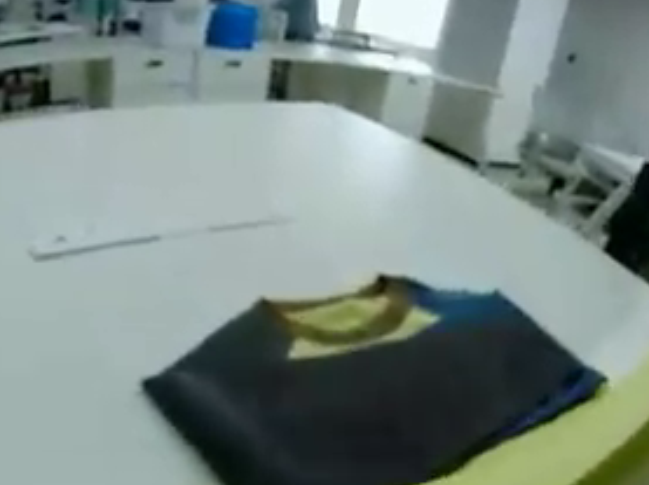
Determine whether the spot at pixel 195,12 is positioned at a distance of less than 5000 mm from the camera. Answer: yes
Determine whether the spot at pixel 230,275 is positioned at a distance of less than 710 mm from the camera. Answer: yes
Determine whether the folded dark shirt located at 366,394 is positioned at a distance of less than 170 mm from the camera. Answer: no
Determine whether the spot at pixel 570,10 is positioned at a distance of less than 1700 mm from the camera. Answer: no
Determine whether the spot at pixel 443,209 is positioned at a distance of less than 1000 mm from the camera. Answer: yes
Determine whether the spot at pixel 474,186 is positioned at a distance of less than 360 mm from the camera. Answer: no
